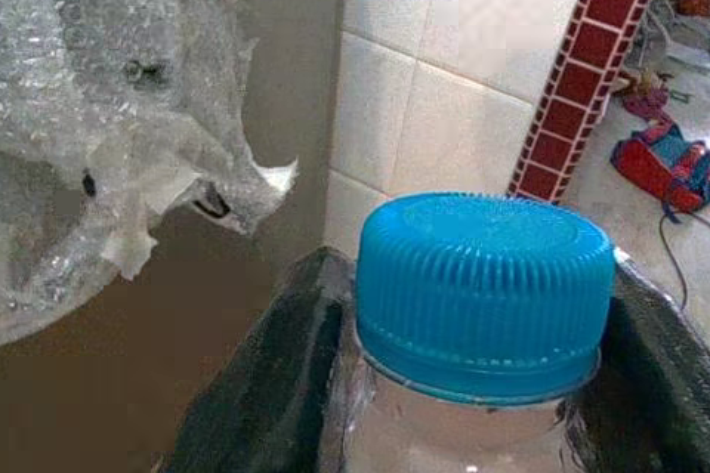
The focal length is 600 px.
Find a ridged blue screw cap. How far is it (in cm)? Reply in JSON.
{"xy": [481, 290], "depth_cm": 6.0}
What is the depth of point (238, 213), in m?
0.47
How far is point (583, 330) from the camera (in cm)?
6.5
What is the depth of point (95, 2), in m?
0.31
